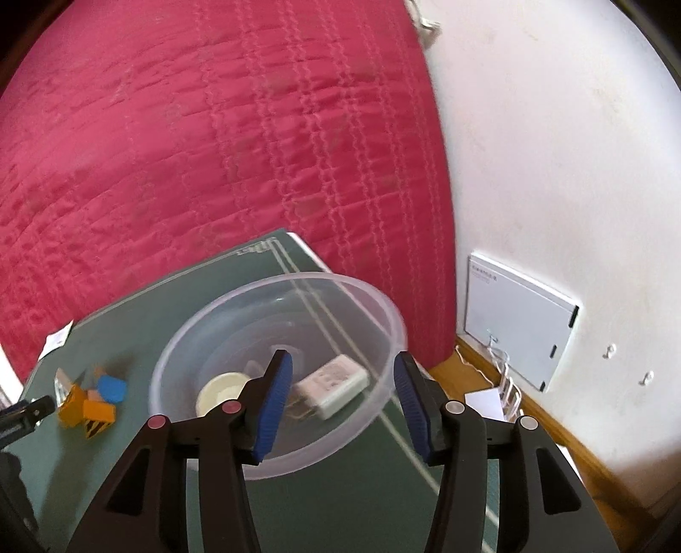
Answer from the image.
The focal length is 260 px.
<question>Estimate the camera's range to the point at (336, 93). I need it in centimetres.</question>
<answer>Its depth is about 49.0 centimetres.</answer>
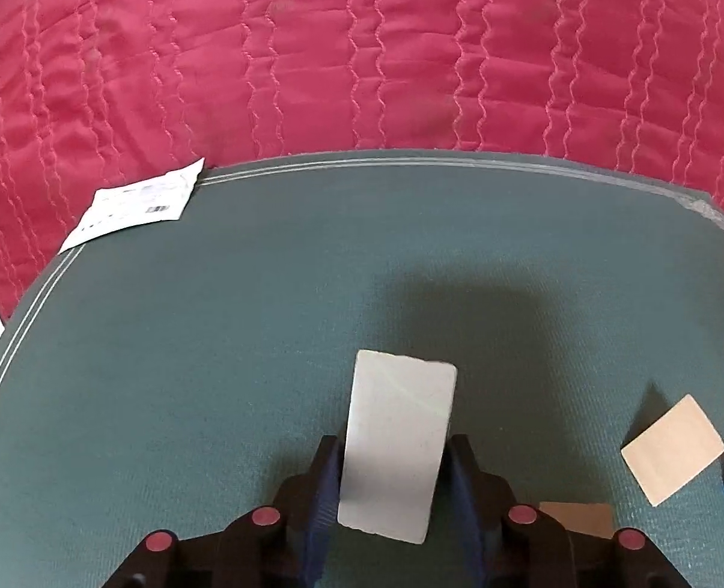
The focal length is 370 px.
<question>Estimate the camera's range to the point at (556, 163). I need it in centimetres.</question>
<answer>Its depth is about 34.1 centimetres.</answer>
